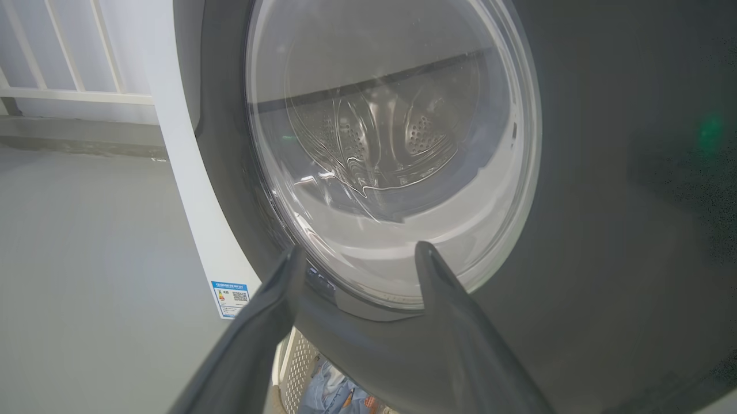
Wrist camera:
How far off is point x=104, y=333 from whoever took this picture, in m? 0.527
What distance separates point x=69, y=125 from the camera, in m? 1.095
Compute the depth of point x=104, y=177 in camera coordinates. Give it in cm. 97.3
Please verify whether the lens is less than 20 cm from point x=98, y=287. No
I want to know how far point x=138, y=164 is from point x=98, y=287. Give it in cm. 63.9
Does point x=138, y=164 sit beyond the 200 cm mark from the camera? No
